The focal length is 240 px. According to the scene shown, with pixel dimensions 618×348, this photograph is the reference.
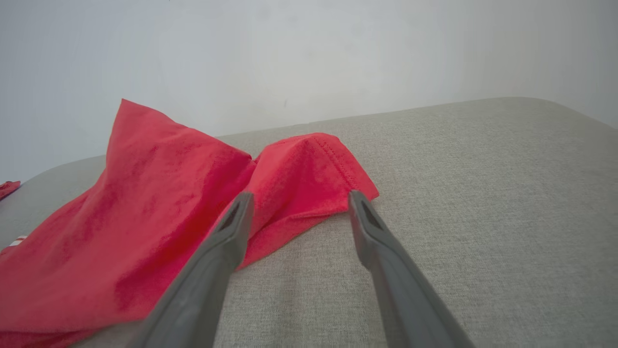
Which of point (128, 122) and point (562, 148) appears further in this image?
point (562, 148)

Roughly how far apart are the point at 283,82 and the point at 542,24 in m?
0.53

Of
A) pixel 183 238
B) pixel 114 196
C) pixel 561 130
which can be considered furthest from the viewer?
pixel 561 130

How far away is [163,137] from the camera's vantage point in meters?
0.21

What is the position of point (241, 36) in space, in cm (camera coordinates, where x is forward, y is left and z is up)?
(48.8, 14.6, 33.3)

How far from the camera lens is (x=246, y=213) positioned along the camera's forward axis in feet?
0.33

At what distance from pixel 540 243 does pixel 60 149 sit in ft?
3.55

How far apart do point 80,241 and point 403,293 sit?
25.9 centimetres

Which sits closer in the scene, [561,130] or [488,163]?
[488,163]

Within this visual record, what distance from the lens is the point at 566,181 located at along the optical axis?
0.20 meters

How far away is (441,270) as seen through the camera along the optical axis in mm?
157

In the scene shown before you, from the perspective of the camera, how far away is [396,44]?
47.7 centimetres

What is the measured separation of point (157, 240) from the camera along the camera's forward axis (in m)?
0.17

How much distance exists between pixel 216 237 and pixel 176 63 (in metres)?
0.61

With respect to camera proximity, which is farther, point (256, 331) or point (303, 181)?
point (303, 181)

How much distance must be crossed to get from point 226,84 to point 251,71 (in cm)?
7.1

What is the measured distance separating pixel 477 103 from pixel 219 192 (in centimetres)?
41.4

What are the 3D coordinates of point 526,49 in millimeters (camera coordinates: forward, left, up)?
(457, -440, 297)

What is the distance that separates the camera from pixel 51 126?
645mm

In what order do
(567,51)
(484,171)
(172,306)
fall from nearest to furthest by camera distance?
1. (172,306)
2. (484,171)
3. (567,51)

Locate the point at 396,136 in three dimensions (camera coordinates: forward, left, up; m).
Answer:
(0.305, -0.111, 0.075)

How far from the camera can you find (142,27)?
0.49 metres

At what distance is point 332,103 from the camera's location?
0.55m
